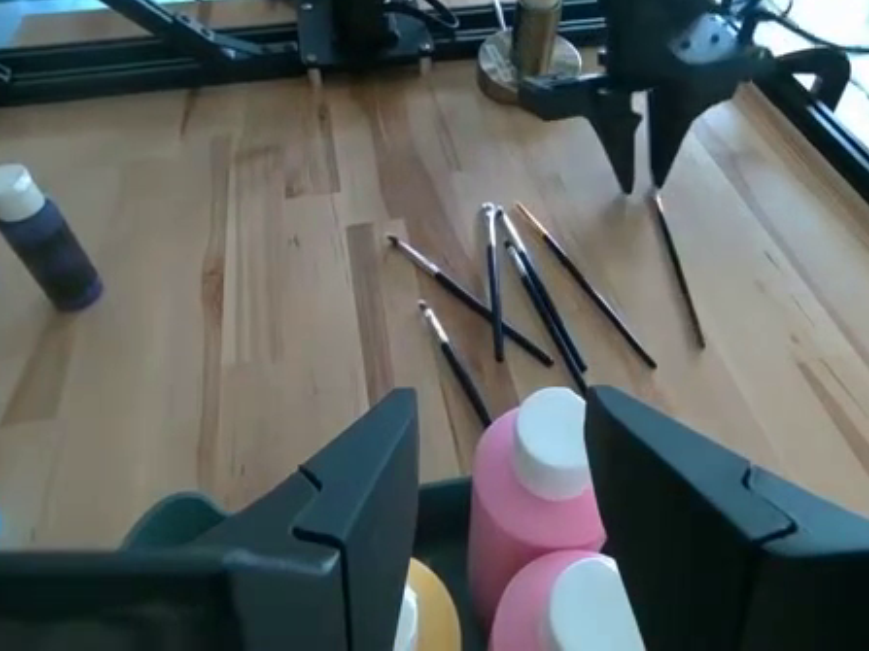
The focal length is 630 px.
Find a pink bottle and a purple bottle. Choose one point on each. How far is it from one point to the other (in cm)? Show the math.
Pink bottle: pixel (533, 502), depth ~ 18.6 cm
Purple bottle: pixel (28, 220), depth ~ 36.4 cm
Offset across the image ~ 29.2 cm
Depth offset = 36.4 - 18.6 = 17.8 cm
Total distance = sqrt(offset across the image**2 + depth offset**2) = sqrt(29.2**2 + 17.8**2) = 34.2 cm
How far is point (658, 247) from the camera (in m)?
0.46
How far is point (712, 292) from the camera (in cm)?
43.1
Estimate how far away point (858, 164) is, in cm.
49.9
